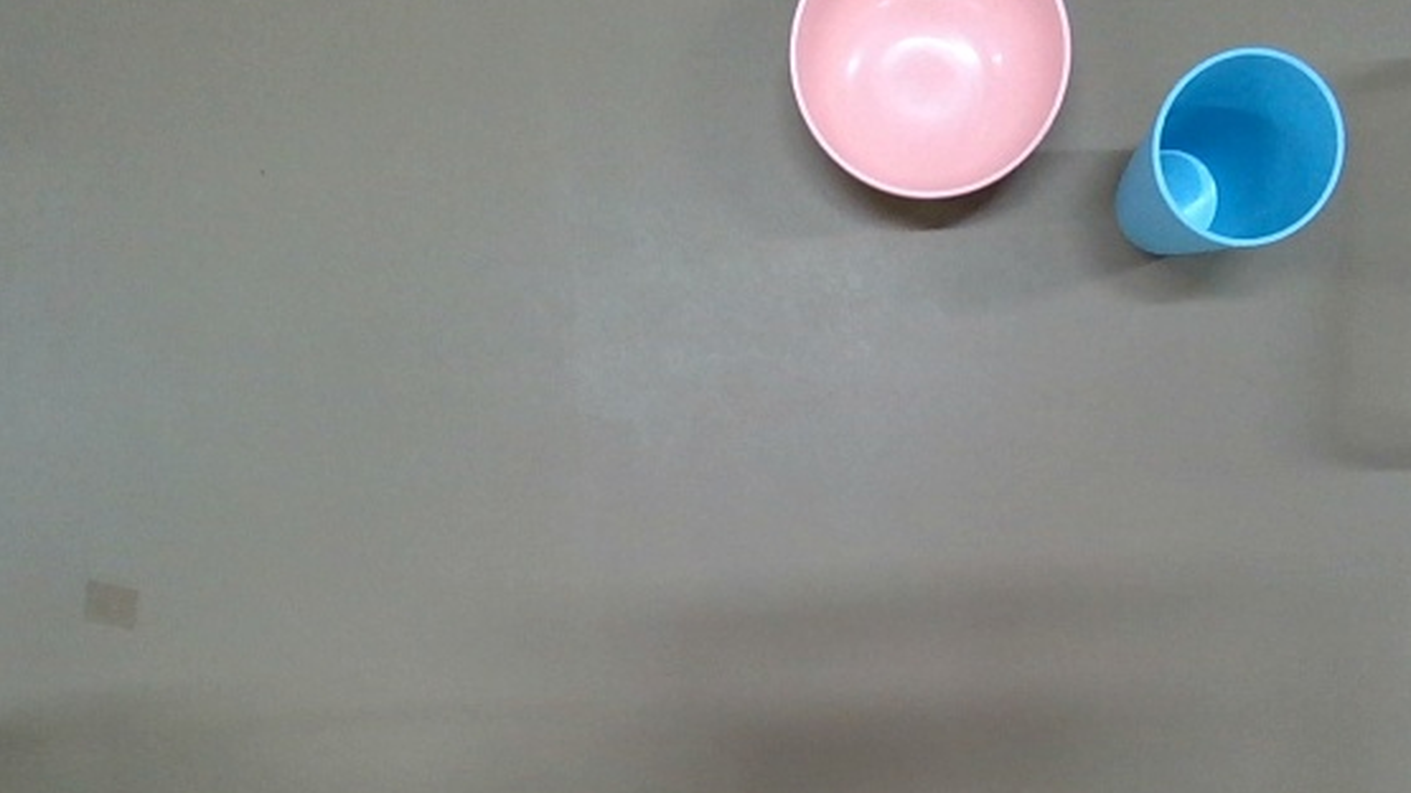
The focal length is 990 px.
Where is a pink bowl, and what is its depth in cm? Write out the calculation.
Location: (929, 29)
Endpoints: (791, 62), (1069, 62)
Size in pixels = 1069 - 791 = 278 px
Real size ≈ 13.4 cm
Distance = focal length * real size / size in pixels = 990 * 13.4 / 278 = 47.7 cm
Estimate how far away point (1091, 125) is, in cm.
52.5
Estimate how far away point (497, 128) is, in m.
0.530
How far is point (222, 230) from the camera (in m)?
0.538
